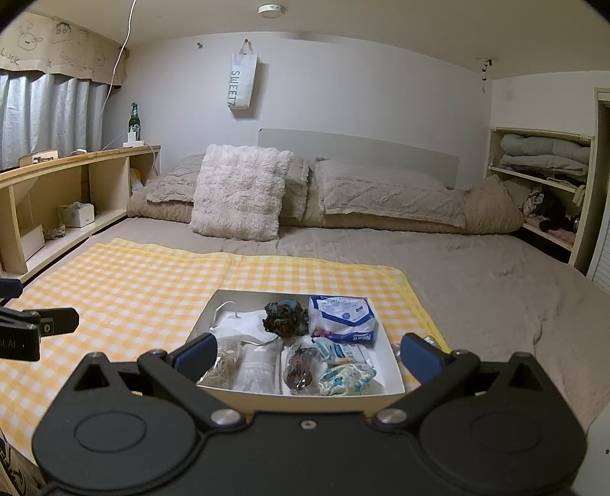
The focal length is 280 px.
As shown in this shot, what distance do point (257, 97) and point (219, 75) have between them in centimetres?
25.1

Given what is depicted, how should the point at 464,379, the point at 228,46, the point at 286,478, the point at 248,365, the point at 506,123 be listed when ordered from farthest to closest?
1. the point at 506,123
2. the point at 228,46
3. the point at 248,365
4. the point at 464,379
5. the point at 286,478

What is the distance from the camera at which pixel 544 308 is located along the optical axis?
2.021 ft

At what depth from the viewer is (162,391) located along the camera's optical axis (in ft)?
0.214

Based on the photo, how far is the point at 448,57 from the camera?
1.131m

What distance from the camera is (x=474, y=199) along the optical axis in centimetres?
131.2

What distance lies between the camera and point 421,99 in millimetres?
1309

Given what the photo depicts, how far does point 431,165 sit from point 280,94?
3.043ft

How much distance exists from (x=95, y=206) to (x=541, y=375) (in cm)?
152.9

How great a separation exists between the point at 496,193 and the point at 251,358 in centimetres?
149.7

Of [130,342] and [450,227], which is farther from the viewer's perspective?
[450,227]

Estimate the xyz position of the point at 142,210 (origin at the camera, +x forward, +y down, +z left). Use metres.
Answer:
(1.060, -0.234, 0.734)

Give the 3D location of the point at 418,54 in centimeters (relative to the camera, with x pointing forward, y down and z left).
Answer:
(118.2, -117.7, -59.4)

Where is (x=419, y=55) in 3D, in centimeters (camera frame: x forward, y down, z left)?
(118.5, -117.3, -60.6)

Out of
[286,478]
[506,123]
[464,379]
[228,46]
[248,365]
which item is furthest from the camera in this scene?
[506,123]

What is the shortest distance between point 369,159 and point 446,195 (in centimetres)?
46.4

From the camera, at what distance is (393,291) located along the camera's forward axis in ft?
2.343

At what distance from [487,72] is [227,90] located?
1.509m

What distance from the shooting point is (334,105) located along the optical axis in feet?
4.298

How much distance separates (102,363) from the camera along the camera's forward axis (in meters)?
0.067

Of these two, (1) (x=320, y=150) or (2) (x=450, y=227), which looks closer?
(2) (x=450, y=227)

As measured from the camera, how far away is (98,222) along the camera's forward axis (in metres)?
0.893

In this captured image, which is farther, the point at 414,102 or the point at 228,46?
the point at 414,102
